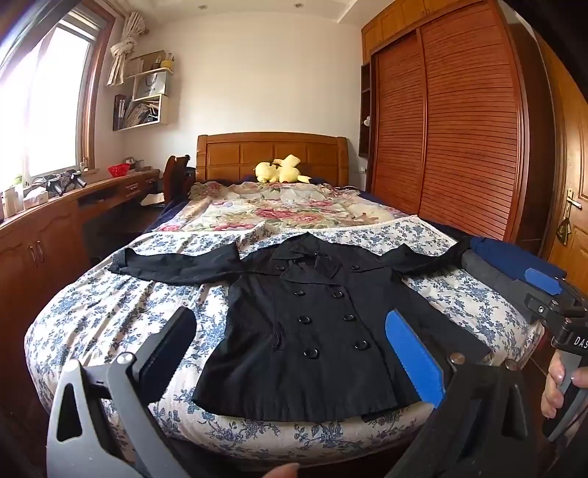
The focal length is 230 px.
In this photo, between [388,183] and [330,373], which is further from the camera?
[388,183]

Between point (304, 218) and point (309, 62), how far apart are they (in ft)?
5.933

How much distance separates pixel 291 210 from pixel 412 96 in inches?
46.31

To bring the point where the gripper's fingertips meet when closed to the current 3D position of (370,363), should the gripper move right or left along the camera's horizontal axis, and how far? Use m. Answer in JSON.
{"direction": "right", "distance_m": 0.127}

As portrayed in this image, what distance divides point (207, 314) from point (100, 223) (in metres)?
1.400

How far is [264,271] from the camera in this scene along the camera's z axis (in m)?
0.618

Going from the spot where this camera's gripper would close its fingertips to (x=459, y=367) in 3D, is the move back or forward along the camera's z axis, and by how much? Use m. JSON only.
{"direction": "back", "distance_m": 0.075}

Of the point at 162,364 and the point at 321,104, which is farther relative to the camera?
the point at 321,104

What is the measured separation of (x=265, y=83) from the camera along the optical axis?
1.779 metres

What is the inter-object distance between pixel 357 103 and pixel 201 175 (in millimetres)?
1755

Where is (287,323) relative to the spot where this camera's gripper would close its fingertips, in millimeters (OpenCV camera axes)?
(-10, 120, 294)

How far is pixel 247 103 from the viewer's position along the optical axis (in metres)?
1.840

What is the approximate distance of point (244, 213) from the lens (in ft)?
4.088

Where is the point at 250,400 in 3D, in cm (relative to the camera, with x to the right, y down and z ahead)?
(-5.6, 20.8, 24.5)

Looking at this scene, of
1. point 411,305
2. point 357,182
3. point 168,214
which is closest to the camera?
point 411,305

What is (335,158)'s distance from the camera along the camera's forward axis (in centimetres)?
210.0

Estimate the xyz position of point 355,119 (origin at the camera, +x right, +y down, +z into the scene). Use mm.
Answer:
(663, -1317, 2052)

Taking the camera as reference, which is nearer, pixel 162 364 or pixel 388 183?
pixel 162 364

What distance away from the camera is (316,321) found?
436 mm

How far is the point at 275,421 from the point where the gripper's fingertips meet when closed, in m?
0.214

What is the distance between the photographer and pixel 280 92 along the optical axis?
1840mm

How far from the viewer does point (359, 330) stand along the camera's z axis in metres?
0.394

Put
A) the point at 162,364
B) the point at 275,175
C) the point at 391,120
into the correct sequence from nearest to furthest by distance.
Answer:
the point at 162,364 < the point at 391,120 < the point at 275,175

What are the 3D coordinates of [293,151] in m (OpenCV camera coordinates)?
(0.014, -0.886, 2.016)

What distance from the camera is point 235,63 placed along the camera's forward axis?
1633 millimetres

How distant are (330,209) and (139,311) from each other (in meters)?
1.154

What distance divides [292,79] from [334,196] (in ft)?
4.289
